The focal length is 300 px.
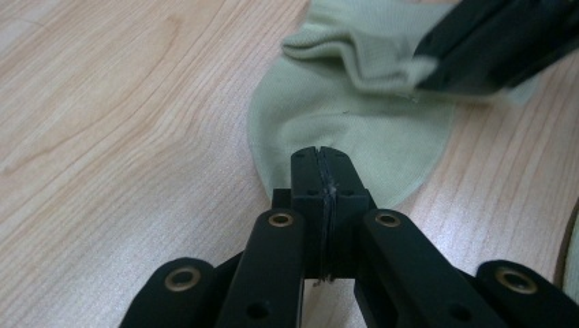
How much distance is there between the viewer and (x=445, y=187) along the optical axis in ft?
0.374

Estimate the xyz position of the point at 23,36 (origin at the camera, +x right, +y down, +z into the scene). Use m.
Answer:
(-0.128, -0.062, 0.142)

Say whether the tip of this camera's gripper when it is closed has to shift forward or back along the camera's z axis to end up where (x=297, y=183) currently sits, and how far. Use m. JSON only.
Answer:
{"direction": "back", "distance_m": 0.033}

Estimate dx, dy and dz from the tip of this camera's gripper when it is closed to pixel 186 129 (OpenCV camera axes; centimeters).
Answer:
(-5.2, -2.2, 1.0)

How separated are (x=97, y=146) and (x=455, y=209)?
0.469 feet

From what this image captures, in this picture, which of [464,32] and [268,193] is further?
[268,193]

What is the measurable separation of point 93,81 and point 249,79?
0.230 ft

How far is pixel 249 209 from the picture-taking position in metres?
0.110

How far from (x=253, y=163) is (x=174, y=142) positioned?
36 mm

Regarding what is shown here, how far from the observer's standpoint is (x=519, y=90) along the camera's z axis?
0.429 feet

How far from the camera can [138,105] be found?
128mm

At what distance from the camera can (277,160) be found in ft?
0.335

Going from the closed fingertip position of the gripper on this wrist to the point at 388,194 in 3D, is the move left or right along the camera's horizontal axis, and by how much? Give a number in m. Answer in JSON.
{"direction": "right", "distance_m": 0.023}

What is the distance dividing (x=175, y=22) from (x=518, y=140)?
16.5cm

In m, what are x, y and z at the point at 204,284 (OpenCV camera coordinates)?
(-0.016, 0.023, 0.055)

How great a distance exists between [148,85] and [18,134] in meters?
0.055

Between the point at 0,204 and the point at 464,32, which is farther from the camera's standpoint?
the point at 0,204

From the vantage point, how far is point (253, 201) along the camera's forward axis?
0.364 ft

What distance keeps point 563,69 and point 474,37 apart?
0.340 feet

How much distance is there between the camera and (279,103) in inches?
4.23

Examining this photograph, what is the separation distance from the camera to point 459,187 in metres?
0.114

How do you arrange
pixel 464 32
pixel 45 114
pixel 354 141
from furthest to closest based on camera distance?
pixel 45 114 > pixel 354 141 > pixel 464 32

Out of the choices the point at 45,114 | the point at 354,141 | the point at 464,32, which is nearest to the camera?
the point at 464,32

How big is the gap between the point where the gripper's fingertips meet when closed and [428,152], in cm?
4.5

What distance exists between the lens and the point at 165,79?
0.435 feet

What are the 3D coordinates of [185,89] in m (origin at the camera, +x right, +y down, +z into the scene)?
(-0.046, -0.033, 0.131)
